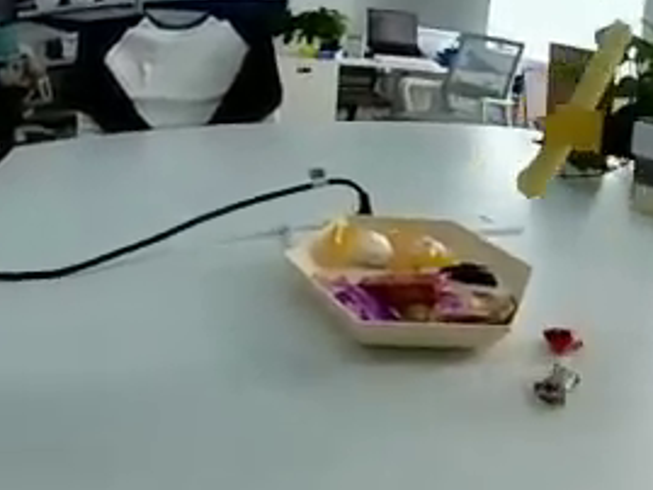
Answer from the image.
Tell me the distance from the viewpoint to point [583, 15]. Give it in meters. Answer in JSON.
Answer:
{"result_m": 2.828}
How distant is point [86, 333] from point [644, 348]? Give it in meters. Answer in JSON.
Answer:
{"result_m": 0.481}
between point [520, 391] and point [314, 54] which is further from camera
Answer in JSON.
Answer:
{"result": "point [314, 54]"}
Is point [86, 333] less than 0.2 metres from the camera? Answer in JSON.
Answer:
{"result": false}
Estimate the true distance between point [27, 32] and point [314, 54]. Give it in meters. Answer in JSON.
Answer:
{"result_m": 3.134}
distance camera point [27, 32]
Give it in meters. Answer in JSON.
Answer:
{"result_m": 4.010}
